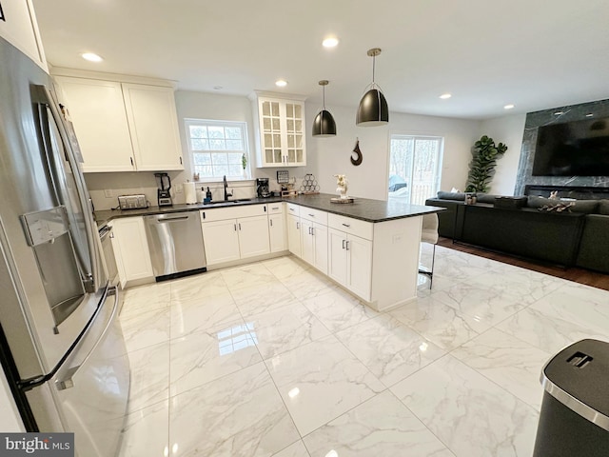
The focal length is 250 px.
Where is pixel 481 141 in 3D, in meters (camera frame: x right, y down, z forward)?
(4.63, -2.27, 6.42)

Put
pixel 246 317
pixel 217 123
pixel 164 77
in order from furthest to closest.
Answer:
pixel 217 123 → pixel 164 77 → pixel 246 317

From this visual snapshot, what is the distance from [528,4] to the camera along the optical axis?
184cm

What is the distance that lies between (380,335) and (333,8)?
2560mm

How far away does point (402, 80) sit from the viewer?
338cm

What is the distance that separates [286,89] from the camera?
364 centimetres

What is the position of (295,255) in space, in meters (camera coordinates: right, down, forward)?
(-0.14, 0.43, 3.87)

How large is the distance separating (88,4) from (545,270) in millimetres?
5260

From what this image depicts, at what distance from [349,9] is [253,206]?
243cm

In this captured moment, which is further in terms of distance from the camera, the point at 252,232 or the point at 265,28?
the point at 252,232

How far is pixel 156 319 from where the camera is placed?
2.40 metres

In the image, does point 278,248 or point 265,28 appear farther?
point 278,248

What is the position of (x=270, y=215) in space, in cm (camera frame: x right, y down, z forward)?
(-51, -19, 373)

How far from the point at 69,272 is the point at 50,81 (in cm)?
89

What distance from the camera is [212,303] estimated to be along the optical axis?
266cm

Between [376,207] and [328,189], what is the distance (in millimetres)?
2218

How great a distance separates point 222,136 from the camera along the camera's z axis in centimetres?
392

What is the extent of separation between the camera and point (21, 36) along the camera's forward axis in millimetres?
946

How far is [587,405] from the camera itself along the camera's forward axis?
2.38ft

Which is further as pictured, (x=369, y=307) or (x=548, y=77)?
(x=548, y=77)

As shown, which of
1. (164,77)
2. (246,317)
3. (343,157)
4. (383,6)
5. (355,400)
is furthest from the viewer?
(343,157)

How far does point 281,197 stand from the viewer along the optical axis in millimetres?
4055

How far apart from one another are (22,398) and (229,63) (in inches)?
118
